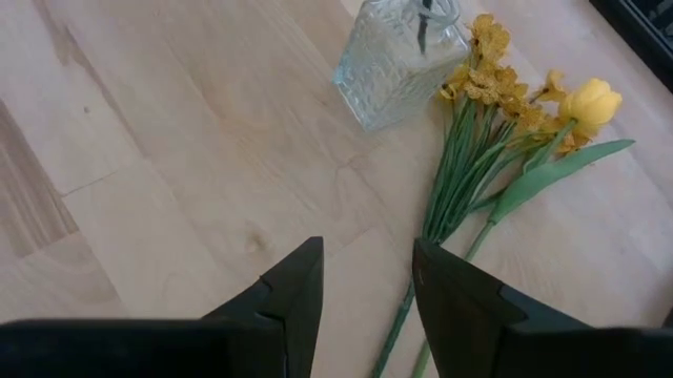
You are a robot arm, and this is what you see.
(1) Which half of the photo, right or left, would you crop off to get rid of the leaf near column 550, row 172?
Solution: right
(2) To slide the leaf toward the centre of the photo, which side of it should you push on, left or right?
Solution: right
